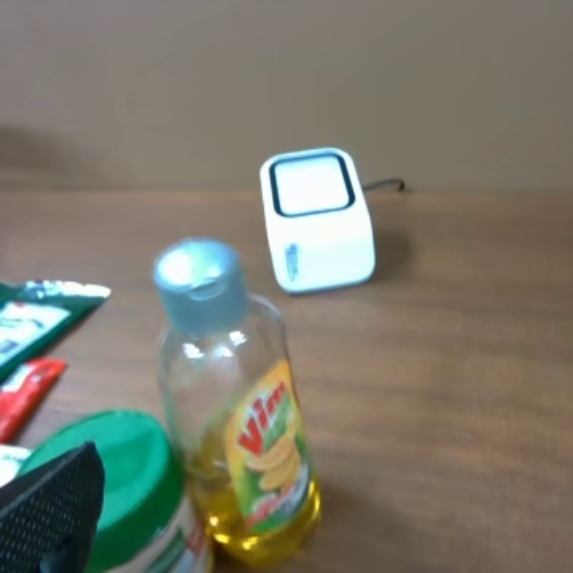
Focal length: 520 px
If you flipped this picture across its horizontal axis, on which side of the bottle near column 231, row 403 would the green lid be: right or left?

left

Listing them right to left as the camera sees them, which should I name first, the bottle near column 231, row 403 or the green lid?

the bottle

